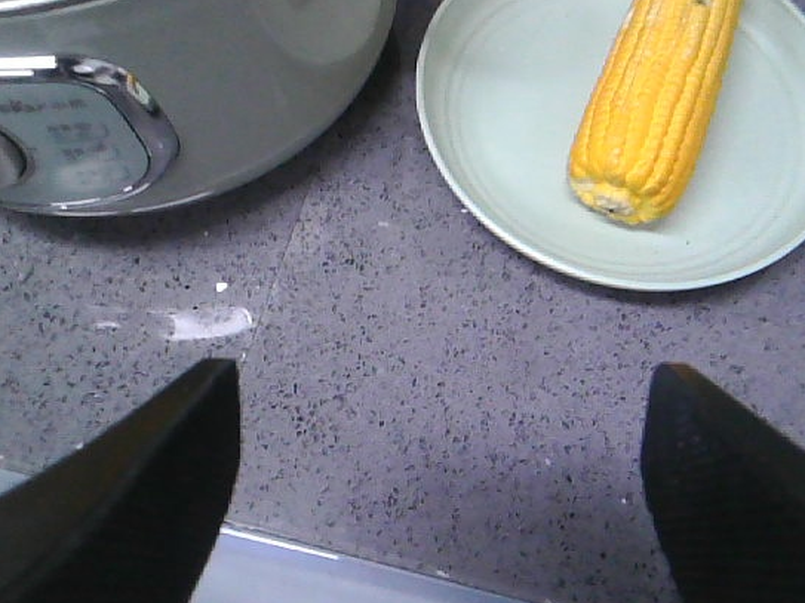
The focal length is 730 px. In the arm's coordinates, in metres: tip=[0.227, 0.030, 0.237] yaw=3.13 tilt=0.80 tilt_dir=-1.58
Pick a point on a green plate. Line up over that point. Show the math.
Green plate: pixel (494, 64)
Where the gripper would land: (437, 505)
Offset right in the picture ~ 0.024 m
Offset up in the picture ~ 0.203 m
Picture right, in the arm's axes = (cos(yaw), sin(yaw)) = (cos(3.13), sin(3.13)) = (-1.000, 0.012)
Picture up, in the arm's axes = (-sin(yaw), cos(yaw)) = (-0.012, -1.000)
Move = offset right * picture right + offset up * picture up = 0.024 * (-1.000, 0.012) + 0.203 * (-0.012, -1.000) = (-0.026, -0.203) m
New position = tip + move = (0.227, 0.030) + (-0.026, -0.203) = (0.201, -0.173) m
Length of the move = sqrt((-0.026)**2 + (-0.203)**2) = 0.205 m
Lined up already (within 0.02 m)? 0.205 >= 0.02, so no
